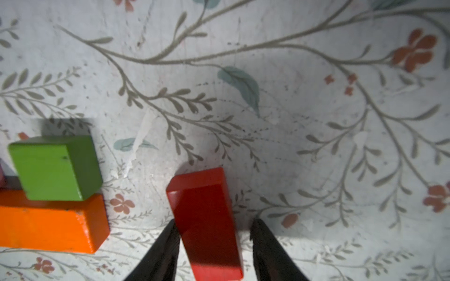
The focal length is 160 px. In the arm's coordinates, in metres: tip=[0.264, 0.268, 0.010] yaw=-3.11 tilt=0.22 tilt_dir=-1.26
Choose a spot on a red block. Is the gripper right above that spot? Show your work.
Red block: at (197, 191)
Spot straight below the gripper: (219, 227)
Offset right in the picture ≈ -0.009 m
Offset up in the picture ≈ 0.031 m
Picture right, in the arm's axes = (cos(yaw), sin(yaw)) = (cos(-3.11), sin(-3.11)) = (-1.000, -0.032)
Picture up, in the arm's axes = (-sin(yaw), cos(yaw)) = (0.032, -1.000)
Move = offset right × picture right + offset up × picture up = -0.009 × (-1.000, -0.032) + 0.031 × (0.032, -1.000) = (0.010, -0.031) m
New position = tip + move = (0.264, 0.268) + (0.010, -0.031) = (0.274, 0.237) m
Distance to move = √(0.010² + (-0.031)²) = 0.033 m
Lined up (within 0.02 m)? 0.033 ≥ 0.02, so no
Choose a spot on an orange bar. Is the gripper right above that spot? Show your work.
Orange bar: at (49, 225)
Spot straight below the gripper: (219, 227)
Offset right in the picture ≈ -0.094 m
Offset up in the picture ≈ 0.006 m
Picture right, in the arm's axes = (cos(yaw), sin(yaw)) = (cos(-3.11), sin(-3.11)) = (-1.000, -0.032)
Picture up, in the arm's axes = (-sin(yaw), cos(yaw)) = (0.032, -1.000)
Move = offset right × picture right + offset up × picture up = -0.094 × (-1.000, -0.032) + 0.006 × (0.032, -1.000) = (0.094, -0.003) m
New position = tip + move = (0.264, 0.268) + (0.094, -0.003) = (0.358, 0.265) m
Distance to move = √(0.094² + (-0.003)²) = 0.094 m
Lined up (within 0.02 m)? 0.094 ≥ 0.02, so no
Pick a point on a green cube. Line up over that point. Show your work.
Green cube: at (55, 162)
Spot straight below the gripper: (219, 227)
Offset right in the picture ≈ -0.078 m
Offset up in the picture ≈ 0.043 m
Picture right, in the arm's axes = (cos(yaw), sin(yaw)) = (cos(-3.11), sin(-3.11)) = (-1.000, -0.032)
Picture up, in the arm's axes = (-sin(yaw), cos(yaw)) = (0.032, -1.000)
Move = offset right × picture right + offset up × picture up = -0.078 × (-1.000, -0.032) + 0.043 × (0.032, -1.000) = (0.079, -0.041) m
New position = tip + move = (0.264, 0.268) + (0.079, -0.041) = (0.343, 0.227) m
Distance to move = √(0.079² + (-0.041)²) = 0.089 m
Already lined up (within 0.02 m)? 0.089 ≥ 0.02, so no
